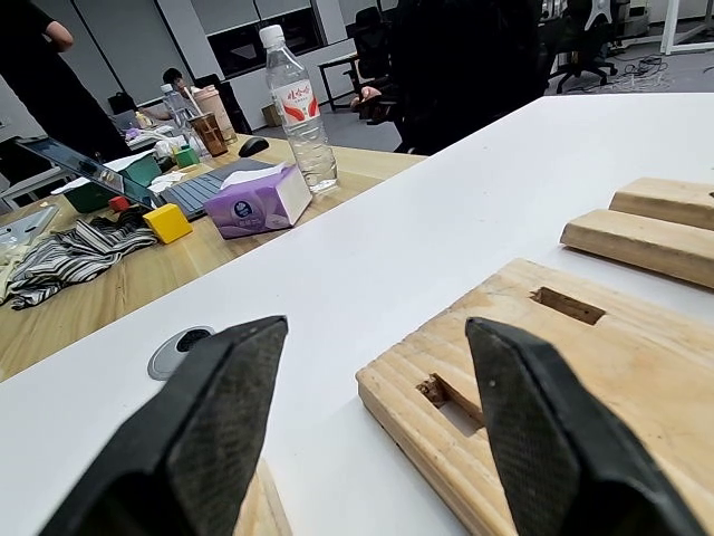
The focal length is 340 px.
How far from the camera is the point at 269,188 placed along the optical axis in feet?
1.428

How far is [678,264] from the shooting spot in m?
0.207

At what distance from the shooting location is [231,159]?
958 mm

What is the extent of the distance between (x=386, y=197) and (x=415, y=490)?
346 millimetres

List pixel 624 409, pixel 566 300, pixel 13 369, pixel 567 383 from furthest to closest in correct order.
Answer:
pixel 13 369, pixel 566 300, pixel 624 409, pixel 567 383

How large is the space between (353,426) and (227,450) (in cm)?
13.6

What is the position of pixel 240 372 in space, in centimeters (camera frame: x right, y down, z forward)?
(-2.7, 1.7, 7.1)

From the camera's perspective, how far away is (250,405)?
0.249 ft

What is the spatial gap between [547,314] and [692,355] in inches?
2.43

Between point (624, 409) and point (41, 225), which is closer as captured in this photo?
point (624, 409)

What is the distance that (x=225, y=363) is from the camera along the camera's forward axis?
0.067 m

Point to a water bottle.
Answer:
(297,106)

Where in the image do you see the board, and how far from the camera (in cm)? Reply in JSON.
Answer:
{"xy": [625, 374], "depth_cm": 15.0}

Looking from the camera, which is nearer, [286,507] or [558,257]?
[286,507]

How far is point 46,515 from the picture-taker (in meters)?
0.196

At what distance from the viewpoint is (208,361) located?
6.7cm

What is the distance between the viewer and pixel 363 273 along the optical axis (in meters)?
0.311

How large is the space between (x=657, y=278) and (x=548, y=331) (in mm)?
105

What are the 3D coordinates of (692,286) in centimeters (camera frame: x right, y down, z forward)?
(20.1, -0.4, 20.8)
